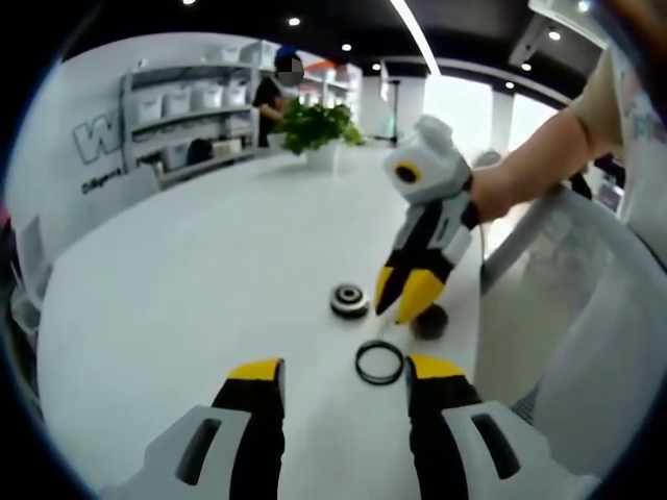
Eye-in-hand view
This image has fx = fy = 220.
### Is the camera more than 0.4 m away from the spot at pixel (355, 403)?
nope

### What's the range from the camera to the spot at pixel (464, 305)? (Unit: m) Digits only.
0.24

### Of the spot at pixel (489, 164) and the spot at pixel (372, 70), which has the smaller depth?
spot at pixel (489, 164)

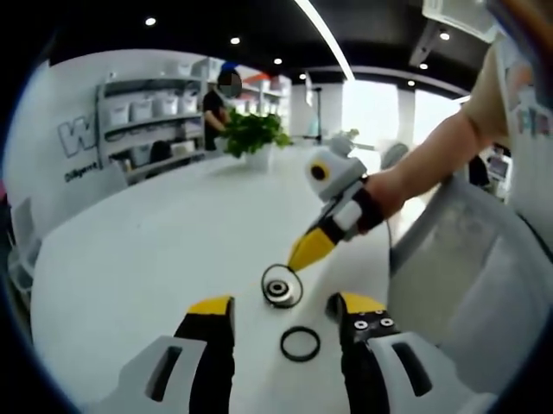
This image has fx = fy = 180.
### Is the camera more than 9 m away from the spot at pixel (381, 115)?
nope

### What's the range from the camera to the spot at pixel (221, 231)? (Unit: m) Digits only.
0.39

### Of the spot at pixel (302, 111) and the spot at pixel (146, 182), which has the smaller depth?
spot at pixel (146, 182)

